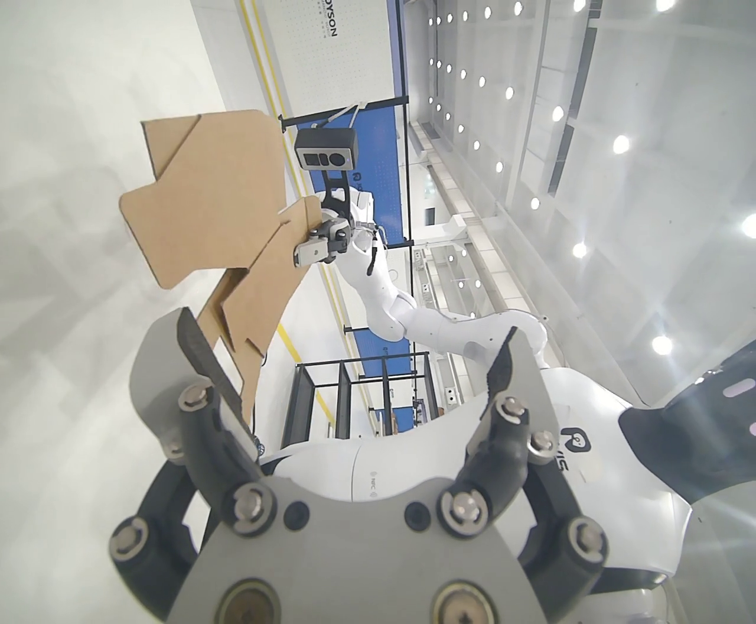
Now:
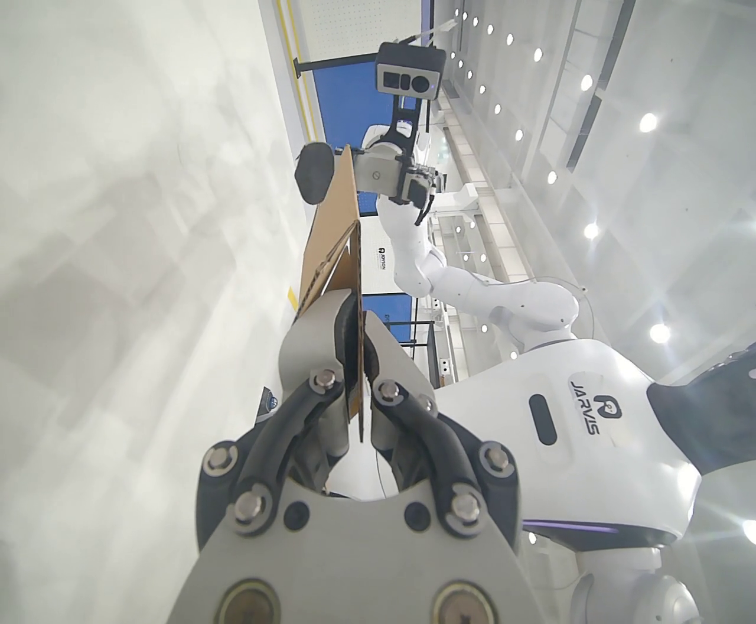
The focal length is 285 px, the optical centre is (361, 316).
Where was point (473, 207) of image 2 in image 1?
[462, 236]
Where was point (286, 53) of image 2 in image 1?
[270, 111]
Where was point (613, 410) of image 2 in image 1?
[581, 443]
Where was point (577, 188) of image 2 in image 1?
[561, 211]
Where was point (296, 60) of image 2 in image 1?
[281, 117]
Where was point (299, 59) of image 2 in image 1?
[284, 115]
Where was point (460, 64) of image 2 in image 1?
[438, 107]
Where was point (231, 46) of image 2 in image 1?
hidden
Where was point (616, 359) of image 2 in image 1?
[587, 386]
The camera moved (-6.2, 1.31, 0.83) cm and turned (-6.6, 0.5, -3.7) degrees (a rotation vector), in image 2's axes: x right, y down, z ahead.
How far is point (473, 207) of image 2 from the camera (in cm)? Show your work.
Same point in image 1: (462, 236)
Lens distortion: small
Corrected for the turn = (462, 236) rotated by (6.6, -0.5, 3.7) degrees = (469, 207)
Disparity in x = 469 - 473 = -4 px, too small to triangulate
Depth ≈ 622.3 cm
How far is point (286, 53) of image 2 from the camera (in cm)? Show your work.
Same point in image 1: (270, 111)
Lens distortion: too large to triangulate
Depth ≈ 218.2 cm
